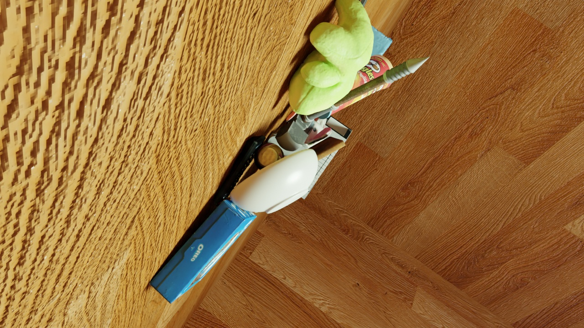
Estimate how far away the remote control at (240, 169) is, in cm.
73.4
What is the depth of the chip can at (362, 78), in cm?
98.4
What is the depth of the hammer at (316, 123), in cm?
75.1
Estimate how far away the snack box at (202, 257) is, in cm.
83.4
